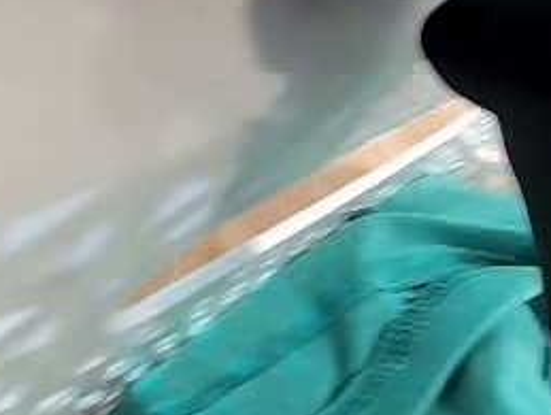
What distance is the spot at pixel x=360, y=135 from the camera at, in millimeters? 125 millimeters.
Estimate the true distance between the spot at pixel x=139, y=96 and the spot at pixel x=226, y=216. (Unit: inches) 1.8 inches.
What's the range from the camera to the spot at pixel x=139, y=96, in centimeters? 6.3 centimeters.
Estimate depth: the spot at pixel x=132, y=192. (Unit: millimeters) 74 millimeters.
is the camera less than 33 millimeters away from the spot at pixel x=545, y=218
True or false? False.
